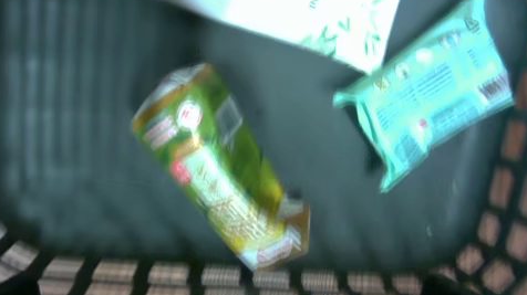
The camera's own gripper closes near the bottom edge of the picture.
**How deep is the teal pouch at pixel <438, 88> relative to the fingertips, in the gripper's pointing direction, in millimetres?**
~167 mm.

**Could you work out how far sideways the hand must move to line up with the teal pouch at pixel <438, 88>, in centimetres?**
14.5 cm to the right.

